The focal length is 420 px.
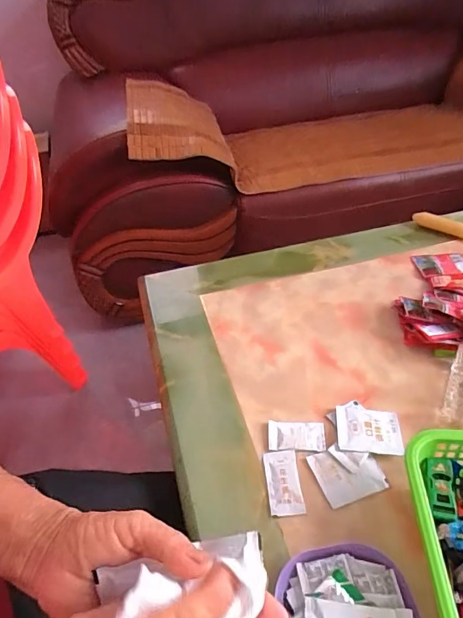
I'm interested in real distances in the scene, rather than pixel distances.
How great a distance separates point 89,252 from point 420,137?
3.475 ft

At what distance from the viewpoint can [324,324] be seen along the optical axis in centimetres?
68.9

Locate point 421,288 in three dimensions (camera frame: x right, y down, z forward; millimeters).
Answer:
(328, -37, 737)

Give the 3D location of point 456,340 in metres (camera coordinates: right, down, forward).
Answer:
(0.332, 0.045, 0.630)

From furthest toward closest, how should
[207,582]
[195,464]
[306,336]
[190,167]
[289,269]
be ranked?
1. [190,167]
2. [289,269]
3. [306,336]
4. [195,464]
5. [207,582]

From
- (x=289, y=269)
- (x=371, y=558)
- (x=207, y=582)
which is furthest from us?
(x=289, y=269)

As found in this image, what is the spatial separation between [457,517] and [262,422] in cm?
24.2

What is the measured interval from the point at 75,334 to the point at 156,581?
1.184 m

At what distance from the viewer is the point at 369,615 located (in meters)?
0.398

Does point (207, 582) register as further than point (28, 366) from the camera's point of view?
No

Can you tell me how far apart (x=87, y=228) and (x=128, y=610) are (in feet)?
3.618

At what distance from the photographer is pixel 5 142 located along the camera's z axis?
30.41 inches

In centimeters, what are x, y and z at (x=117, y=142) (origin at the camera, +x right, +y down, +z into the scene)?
(-28.8, -42.1, 105.7)

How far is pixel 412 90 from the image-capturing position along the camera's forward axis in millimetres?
1652

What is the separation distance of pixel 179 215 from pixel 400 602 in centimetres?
95.7

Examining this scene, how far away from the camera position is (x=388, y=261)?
802 mm

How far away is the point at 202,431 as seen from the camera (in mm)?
562

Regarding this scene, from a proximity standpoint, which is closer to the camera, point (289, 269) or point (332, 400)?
point (332, 400)

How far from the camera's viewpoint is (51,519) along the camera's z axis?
0.284 meters

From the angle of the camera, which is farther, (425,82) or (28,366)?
(425,82)

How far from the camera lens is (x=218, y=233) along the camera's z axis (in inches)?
46.80

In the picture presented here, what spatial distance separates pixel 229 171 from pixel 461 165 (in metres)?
0.745

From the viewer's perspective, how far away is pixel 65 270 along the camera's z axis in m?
1.661
